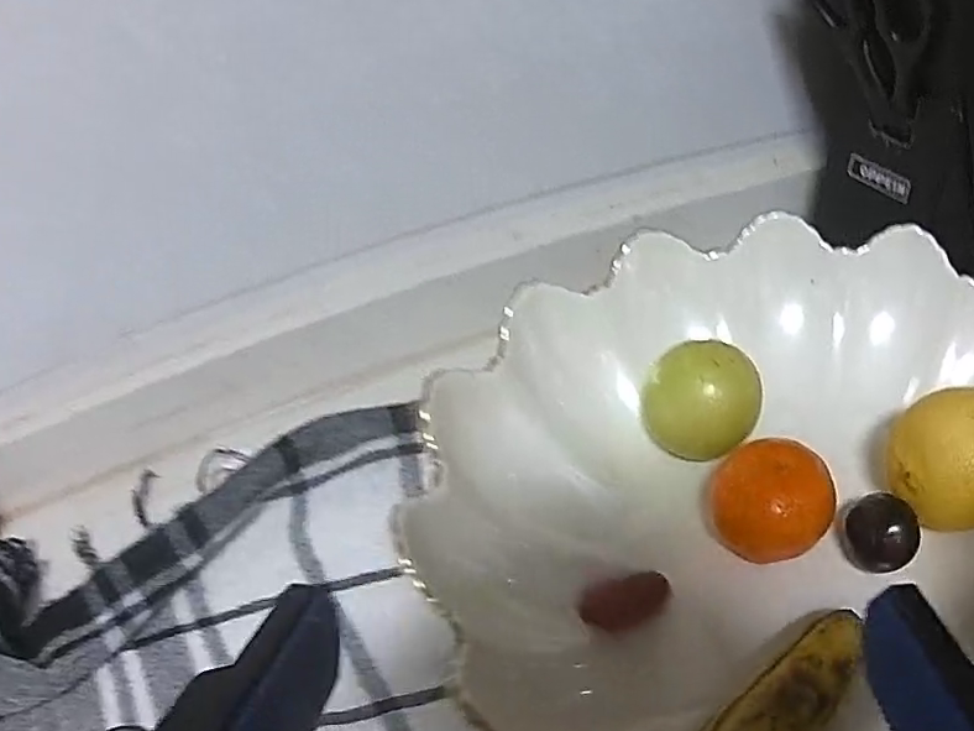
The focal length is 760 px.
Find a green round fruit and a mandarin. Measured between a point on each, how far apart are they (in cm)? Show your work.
Green round fruit: pixel (701, 400), depth ≈ 29.1 cm
Mandarin: pixel (771, 499), depth ≈ 25.5 cm
Offset across the image ≈ 3.9 cm
Depth offset = 29.1 - 25.5 = 3.6 cm
Distance = √(offset across the image² + depth offset²) = √(3.9² + 3.6²) = 5.3 cm
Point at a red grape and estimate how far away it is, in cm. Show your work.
Position in the image: (623, 601)
Edge pixels: (579, 611), (669, 596)
Apparent span = √((669 - 579)² + (611 - 596)²) = 91 px
Real span ≈ 3.1 cm
Depth = focal length · real span / apparent span = 760 · 3.1 / 91 = 25.9 cm
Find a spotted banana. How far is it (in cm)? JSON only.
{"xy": [769, 725], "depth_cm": 19.0}
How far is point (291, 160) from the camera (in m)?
0.316
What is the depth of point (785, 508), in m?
0.255
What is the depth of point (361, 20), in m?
0.293
